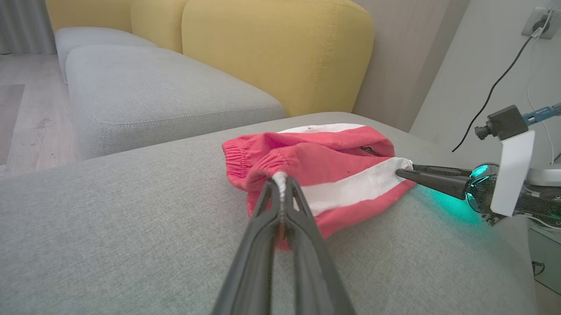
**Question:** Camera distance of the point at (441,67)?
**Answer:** Its depth is about 909 millimeters.

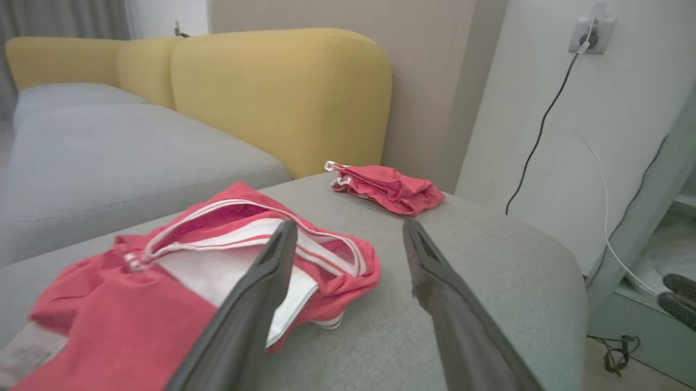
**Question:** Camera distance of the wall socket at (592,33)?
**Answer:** Its depth is about 684 millimeters.

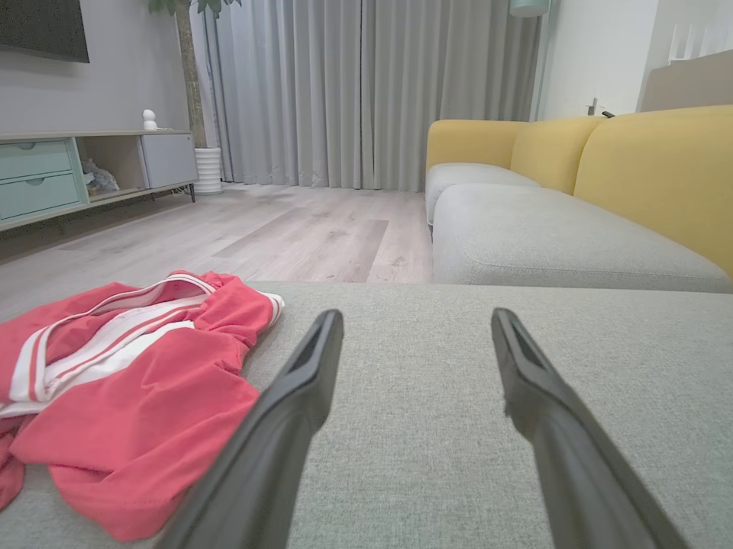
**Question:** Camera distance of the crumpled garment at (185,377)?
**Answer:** Its depth is about 233 millimeters.

